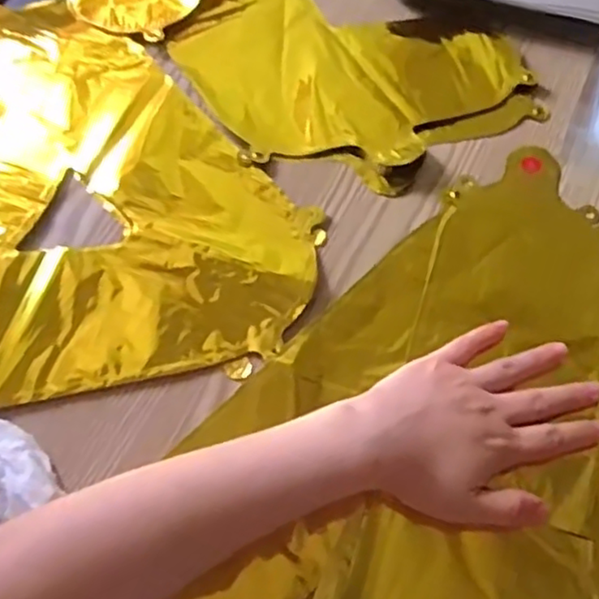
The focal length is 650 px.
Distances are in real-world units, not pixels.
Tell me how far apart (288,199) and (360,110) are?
99mm

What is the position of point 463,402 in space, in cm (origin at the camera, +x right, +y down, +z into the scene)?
(9.4, 5.9, 37.0)

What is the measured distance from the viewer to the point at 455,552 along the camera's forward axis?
1.189 ft

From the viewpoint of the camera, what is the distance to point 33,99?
51.5 centimetres

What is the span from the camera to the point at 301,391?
0.40 metres

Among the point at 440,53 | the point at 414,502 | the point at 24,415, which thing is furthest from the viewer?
the point at 440,53

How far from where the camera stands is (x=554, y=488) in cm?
37.5

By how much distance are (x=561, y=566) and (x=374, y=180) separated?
27.8cm

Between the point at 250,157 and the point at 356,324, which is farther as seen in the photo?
the point at 250,157

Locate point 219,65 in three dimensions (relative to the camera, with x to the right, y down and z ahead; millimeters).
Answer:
(-66, -193, 530)

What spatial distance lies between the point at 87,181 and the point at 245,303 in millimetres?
157

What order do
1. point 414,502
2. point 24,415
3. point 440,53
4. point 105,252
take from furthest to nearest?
point 440,53 → point 105,252 → point 24,415 → point 414,502

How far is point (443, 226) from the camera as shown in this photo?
45.8cm

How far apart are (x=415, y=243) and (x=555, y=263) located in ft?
0.32

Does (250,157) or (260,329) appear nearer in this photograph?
(260,329)

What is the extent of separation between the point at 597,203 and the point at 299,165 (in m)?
0.23

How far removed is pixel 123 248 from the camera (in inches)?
17.67

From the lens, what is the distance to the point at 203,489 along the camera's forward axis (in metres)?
0.32

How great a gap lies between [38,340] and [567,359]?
336mm

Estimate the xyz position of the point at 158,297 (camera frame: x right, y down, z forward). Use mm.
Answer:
(-91, -2, 431)

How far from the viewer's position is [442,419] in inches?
14.09

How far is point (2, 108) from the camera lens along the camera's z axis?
1.638 feet

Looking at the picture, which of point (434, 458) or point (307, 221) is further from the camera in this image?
point (307, 221)
